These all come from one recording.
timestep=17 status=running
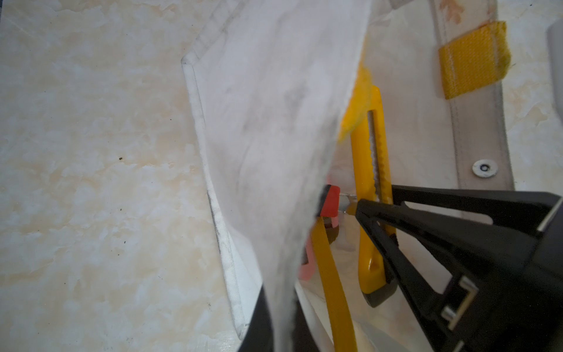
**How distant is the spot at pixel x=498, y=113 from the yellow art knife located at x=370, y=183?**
Taking depth into account, the yellow art knife located at x=370, y=183 and the spot at pixel x=498, y=113 are 7.9 cm apart.

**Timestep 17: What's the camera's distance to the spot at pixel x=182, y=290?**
The depth at the spot at pixel x=182, y=290 is 24.6 cm.

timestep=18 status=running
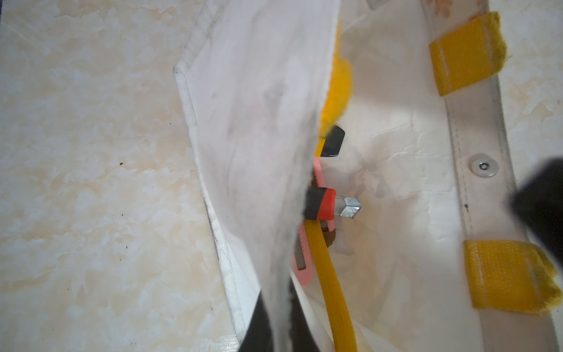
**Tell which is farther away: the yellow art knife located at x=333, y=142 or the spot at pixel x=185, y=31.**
Ranking the yellow art knife located at x=333, y=142 and the spot at pixel x=185, y=31 by depth, the farther comes out as the spot at pixel x=185, y=31.

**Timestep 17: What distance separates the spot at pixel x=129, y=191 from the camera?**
The spot at pixel x=129, y=191 lies at roughly 25.6 cm from the camera.

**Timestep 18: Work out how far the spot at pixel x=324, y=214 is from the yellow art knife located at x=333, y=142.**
Going straight from the spot at pixel x=324, y=214 to the yellow art knife located at x=333, y=142 covers 7.0 cm.

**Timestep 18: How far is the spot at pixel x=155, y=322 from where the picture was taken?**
The z-distance from the camera to the spot at pixel x=155, y=322 is 23.9 cm.

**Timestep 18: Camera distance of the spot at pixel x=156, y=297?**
The range from the camera to the spot at pixel x=156, y=297 is 24.3 cm.

